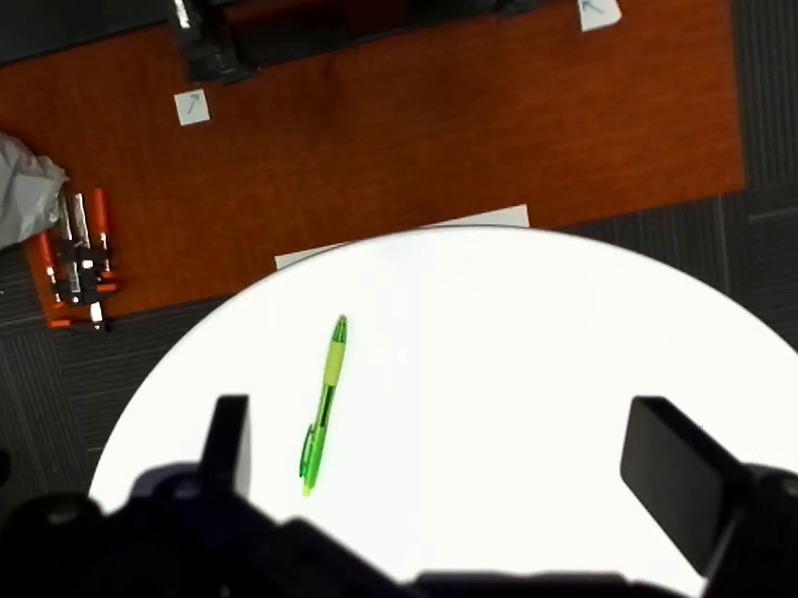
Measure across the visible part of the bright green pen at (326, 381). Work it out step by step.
Actual size ≈ 13.7 cm
Opposite edges: (303, 492), (341, 315)
Size in pixels = sqrt((341 - 303)^2 + (492 - 315)^2) = 181 px
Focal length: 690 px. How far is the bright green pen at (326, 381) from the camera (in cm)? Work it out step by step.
Depth = focal length * actual size / size in pixels = 690 * 13.7 / 181 = 52.2 cm
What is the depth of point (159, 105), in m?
1.196
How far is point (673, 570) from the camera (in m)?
0.506
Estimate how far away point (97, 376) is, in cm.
133.7
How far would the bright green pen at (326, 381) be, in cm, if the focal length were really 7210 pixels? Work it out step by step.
Depth = focal length * actual size / size in pixels = 7210 * 13.7 / 181 = 545.7 cm
